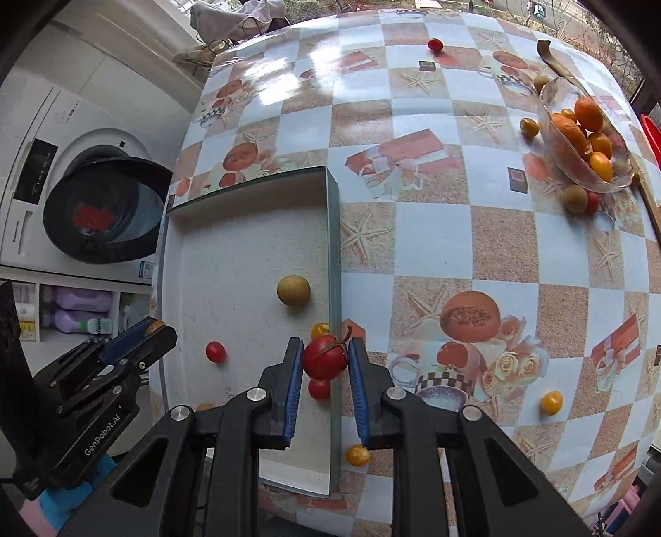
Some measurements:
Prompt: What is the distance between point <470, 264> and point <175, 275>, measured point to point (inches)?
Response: 12.6 in

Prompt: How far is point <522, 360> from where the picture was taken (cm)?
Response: 15.8 cm

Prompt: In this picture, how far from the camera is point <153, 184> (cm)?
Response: 49.3 cm

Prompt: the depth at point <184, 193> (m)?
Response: 0.305 m

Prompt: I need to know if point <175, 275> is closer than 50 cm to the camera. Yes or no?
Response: yes

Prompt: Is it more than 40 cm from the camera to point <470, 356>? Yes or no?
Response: no

